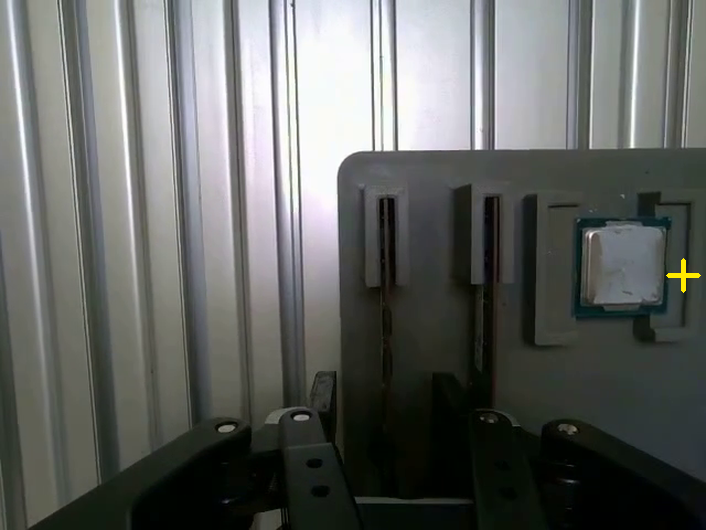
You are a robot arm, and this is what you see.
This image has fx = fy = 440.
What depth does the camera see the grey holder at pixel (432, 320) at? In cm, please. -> 17.0
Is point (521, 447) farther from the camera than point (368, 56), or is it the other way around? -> point (368, 56)
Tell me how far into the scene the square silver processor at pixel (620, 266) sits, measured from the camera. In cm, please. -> 16.0
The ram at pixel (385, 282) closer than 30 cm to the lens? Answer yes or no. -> yes
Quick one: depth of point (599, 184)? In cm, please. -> 16.6
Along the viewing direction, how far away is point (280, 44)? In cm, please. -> 16.7
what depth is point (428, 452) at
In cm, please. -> 17.4
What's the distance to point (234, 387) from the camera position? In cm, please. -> 17.9
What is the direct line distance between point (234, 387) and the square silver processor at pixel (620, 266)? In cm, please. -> 15.7
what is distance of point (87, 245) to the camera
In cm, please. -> 17.2
